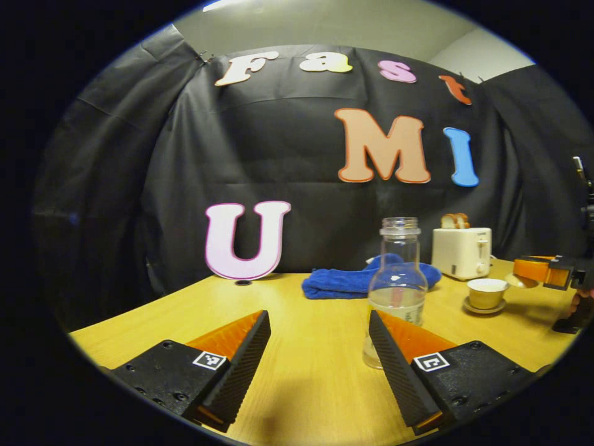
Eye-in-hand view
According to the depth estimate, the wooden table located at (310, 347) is 23 cm from the camera.
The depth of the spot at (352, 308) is 37 cm.
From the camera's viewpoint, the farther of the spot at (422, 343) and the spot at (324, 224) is the spot at (324, 224).
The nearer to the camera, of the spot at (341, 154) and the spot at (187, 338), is the spot at (187, 338).
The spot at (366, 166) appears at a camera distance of 66 cm.
